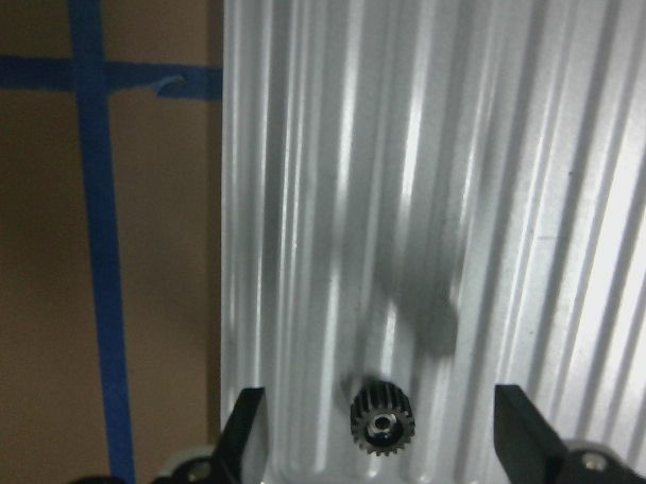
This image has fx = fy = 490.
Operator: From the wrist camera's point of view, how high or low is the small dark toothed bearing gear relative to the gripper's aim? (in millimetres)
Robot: 7 millimetres down
